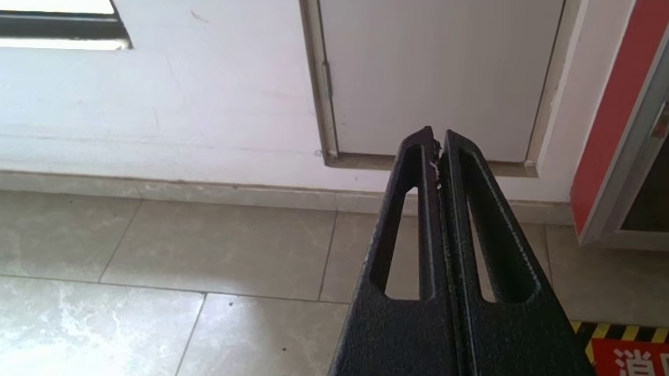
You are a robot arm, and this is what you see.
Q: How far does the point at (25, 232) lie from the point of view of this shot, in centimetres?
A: Looks like 158 centimetres.
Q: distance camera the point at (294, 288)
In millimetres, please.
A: 1363 millimetres, roughly.
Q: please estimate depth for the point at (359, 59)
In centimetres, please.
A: Roughly 115 centimetres.
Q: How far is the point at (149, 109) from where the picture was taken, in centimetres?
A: Close to 133 centimetres.
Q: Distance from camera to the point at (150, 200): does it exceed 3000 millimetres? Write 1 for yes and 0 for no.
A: 0
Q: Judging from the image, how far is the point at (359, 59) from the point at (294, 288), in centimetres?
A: Approximately 61 centimetres.
